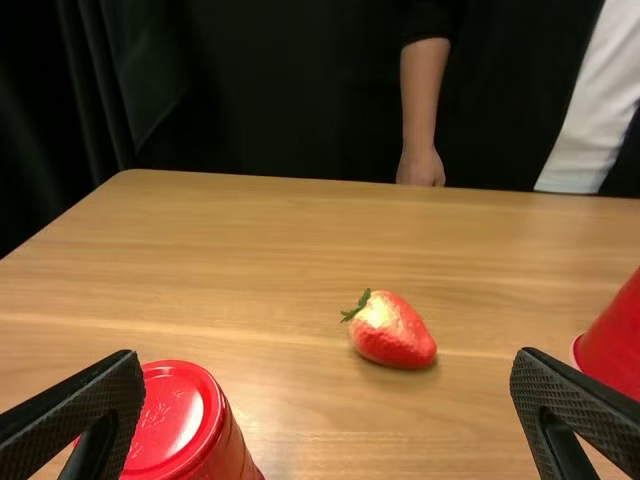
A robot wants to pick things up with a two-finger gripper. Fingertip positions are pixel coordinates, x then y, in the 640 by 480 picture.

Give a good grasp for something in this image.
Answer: [[341, 338], [436, 332]]

